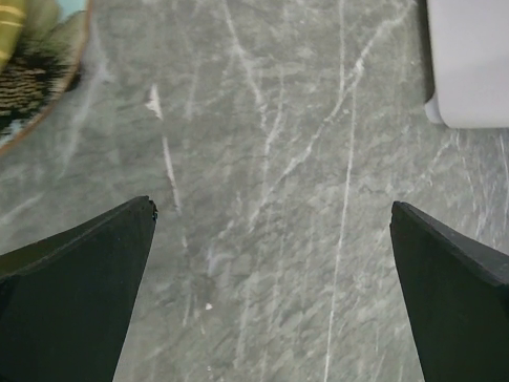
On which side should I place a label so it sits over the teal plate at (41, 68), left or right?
Left.

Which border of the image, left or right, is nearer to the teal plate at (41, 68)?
Left.

